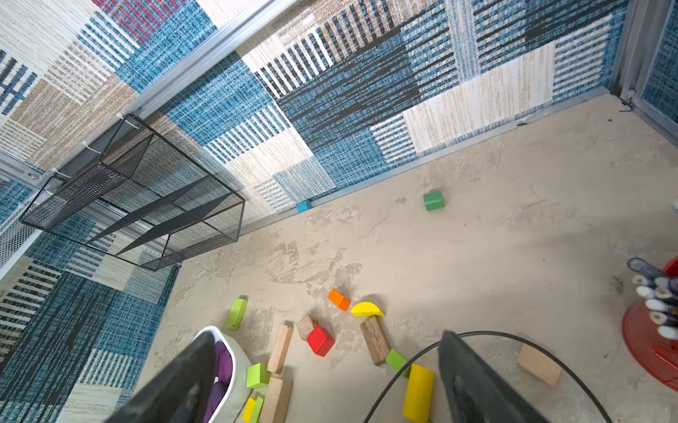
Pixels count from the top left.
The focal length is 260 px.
From where this photo was taken, how far away is the surface at x=217, y=322? Roughly is fine. Answer in a sentence.
The z-distance from the camera to the surface at x=217, y=322 is 61 cm.
Under 30 cm from the camera, the surface at x=587, y=73? Write 1 for yes and 0 for no.
0
Does the surface at x=419, y=29 sit beyond the 60 cm mark from the camera? Write 1 for yes and 0 for no.
0
